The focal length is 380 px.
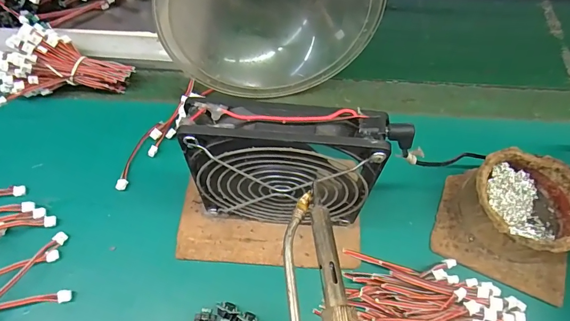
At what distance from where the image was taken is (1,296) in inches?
10.52

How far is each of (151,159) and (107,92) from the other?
9.6 centimetres

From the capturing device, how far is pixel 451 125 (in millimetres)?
364

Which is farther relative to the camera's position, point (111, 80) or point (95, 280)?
point (111, 80)

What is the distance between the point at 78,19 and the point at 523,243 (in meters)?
0.49

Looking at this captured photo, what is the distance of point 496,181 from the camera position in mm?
316

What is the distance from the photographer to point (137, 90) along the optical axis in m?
0.38

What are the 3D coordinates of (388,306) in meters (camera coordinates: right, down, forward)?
(0.073, 0.102, 0.263)

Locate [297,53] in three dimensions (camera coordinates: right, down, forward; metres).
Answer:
(0.012, -0.102, 0.361)

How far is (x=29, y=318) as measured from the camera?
26.9cm

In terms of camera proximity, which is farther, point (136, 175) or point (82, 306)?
point (136, 175)

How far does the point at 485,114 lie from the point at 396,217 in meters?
0.14

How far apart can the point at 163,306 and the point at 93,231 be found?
0.09 metres

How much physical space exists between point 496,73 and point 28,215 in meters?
0.46

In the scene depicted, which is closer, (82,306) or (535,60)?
(82,306)

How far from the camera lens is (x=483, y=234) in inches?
11.66

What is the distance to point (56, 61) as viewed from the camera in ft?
1.13

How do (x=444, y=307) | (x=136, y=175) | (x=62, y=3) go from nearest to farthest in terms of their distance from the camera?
(x=444, y=307) < (x=136, y=175) < (x=62, y=3)

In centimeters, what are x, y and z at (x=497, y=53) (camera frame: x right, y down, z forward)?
(23.4, -11.8, 41.3)

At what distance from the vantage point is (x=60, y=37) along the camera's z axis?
0.35 m

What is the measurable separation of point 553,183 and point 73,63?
0.44 metres

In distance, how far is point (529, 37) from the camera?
1.397 ft

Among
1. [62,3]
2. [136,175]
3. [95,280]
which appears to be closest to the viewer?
[95,280]
